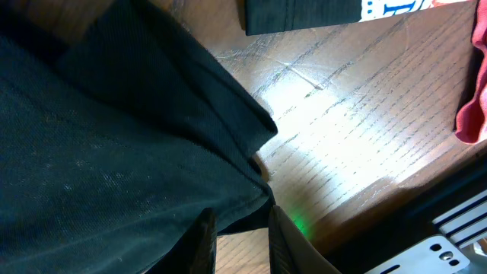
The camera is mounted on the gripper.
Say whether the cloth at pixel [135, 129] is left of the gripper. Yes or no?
Yes.
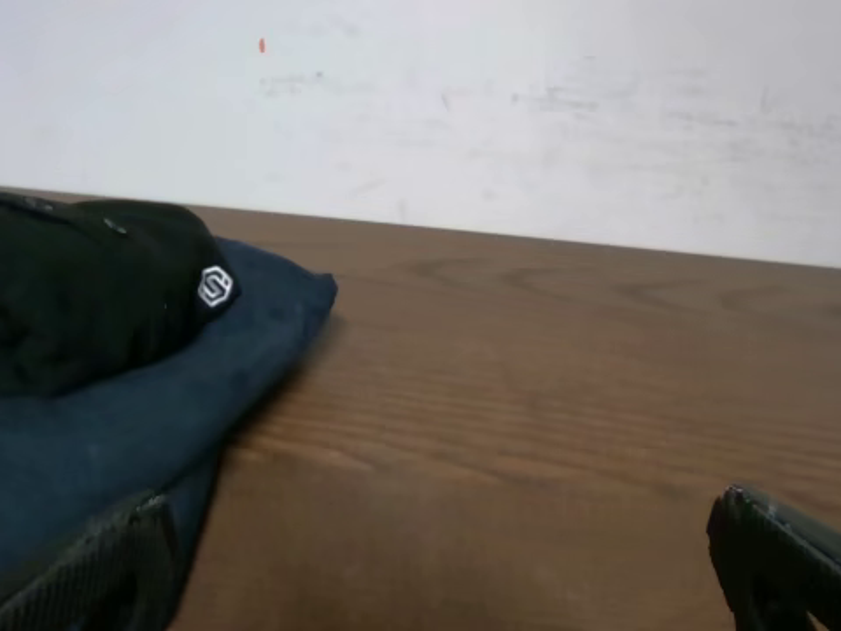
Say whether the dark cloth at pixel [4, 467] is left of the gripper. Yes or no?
Yes.
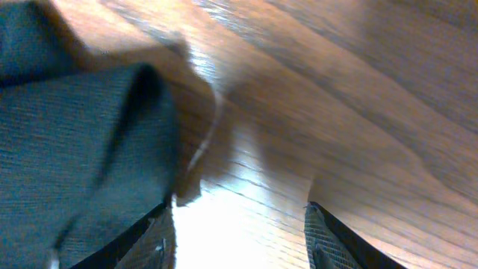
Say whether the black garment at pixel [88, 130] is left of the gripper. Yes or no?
Yes.
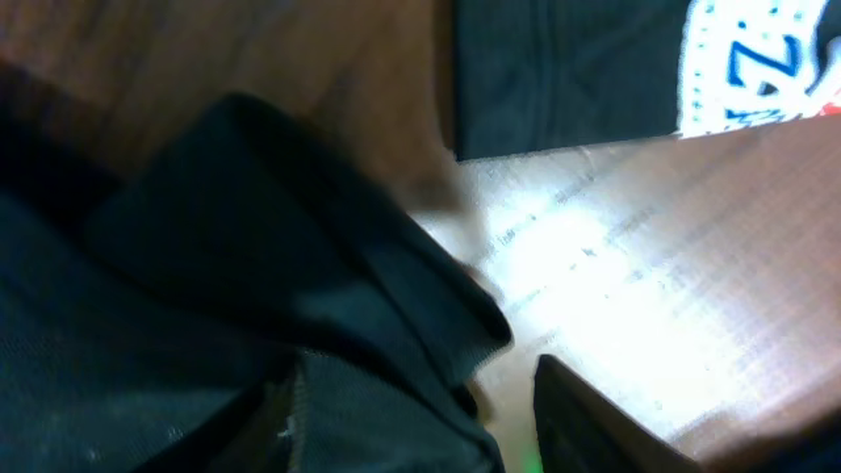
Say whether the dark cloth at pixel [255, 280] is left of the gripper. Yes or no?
Yes.
